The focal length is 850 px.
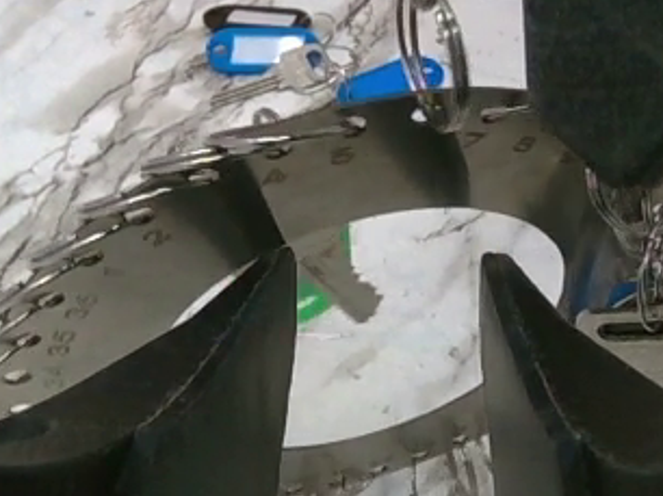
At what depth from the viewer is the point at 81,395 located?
91mm

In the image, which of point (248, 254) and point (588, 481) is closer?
point (588, 481)

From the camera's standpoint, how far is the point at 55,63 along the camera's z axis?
0.371 m

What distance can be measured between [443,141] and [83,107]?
0.773 ft

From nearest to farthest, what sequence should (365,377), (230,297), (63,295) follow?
1. (230,297)
2. (63,295)
3. (365,377)

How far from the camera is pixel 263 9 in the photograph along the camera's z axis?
0.384 meters

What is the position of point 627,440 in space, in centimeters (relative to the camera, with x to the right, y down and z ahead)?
(2.5, 1.6, 7.0)

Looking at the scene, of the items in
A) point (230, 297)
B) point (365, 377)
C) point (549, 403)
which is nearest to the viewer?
point (549, 403)

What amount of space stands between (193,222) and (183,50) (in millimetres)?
231

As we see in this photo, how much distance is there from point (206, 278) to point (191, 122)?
0.617 feet

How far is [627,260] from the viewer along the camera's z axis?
6.11 inches

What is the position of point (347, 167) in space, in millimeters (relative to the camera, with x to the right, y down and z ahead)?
(3, -15, 155)

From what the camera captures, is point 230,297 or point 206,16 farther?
point 206,16

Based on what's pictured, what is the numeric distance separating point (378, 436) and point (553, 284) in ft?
0.259

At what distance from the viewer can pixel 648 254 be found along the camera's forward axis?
15.2 cm

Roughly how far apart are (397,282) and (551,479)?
22.2 centimetres

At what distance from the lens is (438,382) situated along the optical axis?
264mm

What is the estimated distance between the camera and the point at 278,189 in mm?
156

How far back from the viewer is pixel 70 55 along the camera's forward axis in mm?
375

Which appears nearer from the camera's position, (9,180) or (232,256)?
(232,256)

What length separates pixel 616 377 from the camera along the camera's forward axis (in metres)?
0.089

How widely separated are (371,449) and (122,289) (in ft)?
0.375

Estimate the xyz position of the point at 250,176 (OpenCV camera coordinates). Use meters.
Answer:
(-0.014, -0.013, 0.154)
